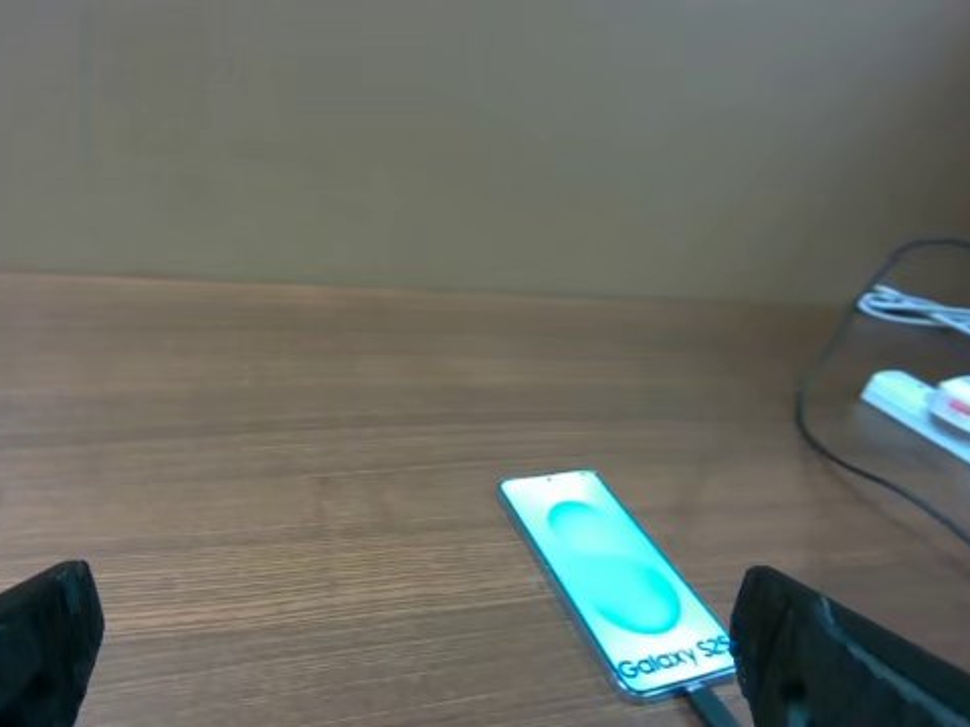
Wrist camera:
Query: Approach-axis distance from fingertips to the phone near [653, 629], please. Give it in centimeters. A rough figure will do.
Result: 16 cm.
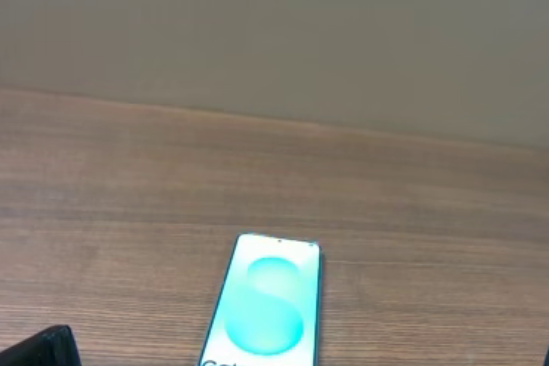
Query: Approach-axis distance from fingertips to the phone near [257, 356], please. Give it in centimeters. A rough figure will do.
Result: 14 cm.
